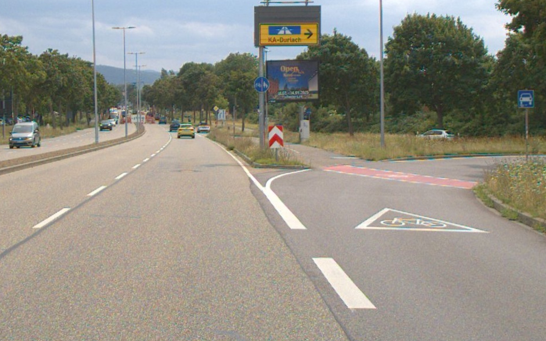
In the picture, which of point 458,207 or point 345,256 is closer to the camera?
point 345,256

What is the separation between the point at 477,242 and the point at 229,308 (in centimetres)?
580

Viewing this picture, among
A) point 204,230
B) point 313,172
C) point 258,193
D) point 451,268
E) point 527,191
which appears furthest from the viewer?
point 313,172

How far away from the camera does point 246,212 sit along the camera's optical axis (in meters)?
16.1

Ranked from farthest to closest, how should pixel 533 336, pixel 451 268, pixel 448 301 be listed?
1. pixel 451 268
2. pixel 448 301
3. pixel 533 336

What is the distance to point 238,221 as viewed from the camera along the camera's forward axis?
48.5 ft

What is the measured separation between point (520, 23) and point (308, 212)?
28781mm

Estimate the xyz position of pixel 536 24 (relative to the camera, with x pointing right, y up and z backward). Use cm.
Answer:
(1153, 615, -4199)

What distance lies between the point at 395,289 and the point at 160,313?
2467mm

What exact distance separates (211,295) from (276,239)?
4234mm

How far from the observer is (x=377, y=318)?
7631mm

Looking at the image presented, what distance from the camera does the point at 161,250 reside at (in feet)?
37.0

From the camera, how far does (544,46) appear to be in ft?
123

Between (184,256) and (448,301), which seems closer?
(448,301)

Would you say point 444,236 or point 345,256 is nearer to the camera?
point 345,256

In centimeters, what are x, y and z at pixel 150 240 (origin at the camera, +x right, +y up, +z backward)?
(-161, -87, -1225)

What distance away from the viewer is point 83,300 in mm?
8015

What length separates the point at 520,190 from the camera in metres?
18.6

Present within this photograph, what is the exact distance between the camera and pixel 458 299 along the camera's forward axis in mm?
8512

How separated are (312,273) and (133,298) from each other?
2267 mm

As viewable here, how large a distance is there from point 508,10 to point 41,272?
3731cm

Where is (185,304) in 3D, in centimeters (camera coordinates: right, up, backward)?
(-75, -108, -796)

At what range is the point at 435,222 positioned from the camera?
15315 millimetres
